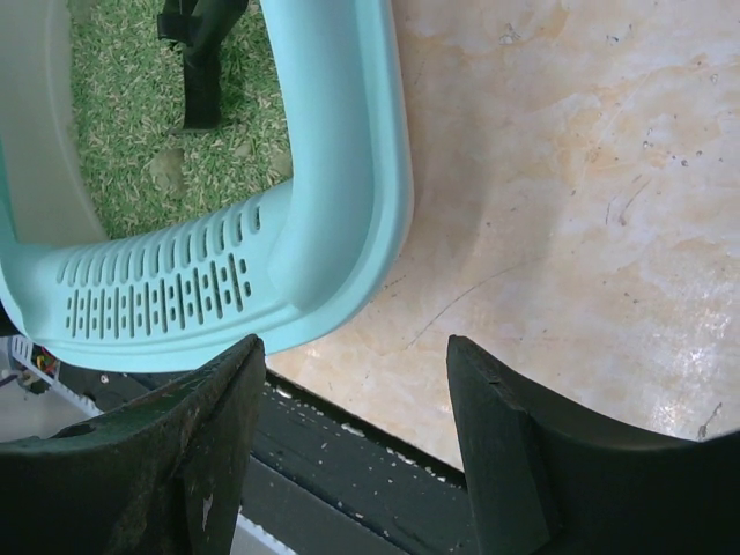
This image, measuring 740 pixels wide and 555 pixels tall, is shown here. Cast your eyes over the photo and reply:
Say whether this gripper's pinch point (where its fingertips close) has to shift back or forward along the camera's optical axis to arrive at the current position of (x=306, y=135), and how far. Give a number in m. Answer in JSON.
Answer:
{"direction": "forward", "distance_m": 0.043}

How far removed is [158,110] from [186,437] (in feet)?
1.149

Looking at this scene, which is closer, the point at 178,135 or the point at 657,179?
the point at 657,179

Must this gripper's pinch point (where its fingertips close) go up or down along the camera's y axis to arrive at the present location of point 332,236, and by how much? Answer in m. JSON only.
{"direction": "up", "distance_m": 0.040}

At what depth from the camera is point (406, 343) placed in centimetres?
30.6

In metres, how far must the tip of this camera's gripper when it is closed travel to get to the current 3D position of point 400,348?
0.163

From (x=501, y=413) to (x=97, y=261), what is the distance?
286mm

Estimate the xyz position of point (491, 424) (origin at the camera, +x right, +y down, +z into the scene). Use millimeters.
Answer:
(27, 31, 99)

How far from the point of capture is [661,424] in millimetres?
242

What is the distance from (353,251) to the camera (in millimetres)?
205

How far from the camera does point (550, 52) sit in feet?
0.845

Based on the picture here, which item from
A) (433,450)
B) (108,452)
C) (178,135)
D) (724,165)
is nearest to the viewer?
(108,452)

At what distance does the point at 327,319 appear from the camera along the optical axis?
0.727ft

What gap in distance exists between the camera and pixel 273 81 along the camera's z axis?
0.318 m

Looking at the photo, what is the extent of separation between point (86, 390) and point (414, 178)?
1.287 feet

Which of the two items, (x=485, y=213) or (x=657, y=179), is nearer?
(x=657, y=179)

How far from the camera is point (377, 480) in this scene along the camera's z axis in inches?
12.47

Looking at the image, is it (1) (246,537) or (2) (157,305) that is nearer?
(2) (157,305)

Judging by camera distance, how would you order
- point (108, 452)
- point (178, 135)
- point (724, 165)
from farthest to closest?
point (178, 135), point (724, 165), point (108, 452)

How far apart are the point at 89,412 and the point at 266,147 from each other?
0.338m

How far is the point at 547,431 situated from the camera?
72 millimetres

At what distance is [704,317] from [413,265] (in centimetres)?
16.3

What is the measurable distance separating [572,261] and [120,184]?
349 millimetres

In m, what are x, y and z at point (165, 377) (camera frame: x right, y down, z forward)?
(-0.180, 0.085, 0.398)

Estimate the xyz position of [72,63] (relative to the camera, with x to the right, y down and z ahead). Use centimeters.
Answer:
(-26.0, -19.1, 39.2)

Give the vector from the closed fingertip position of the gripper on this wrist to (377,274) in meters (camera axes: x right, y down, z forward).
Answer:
(0.007, -0.023, 0.061)

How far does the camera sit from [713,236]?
22.8 cm
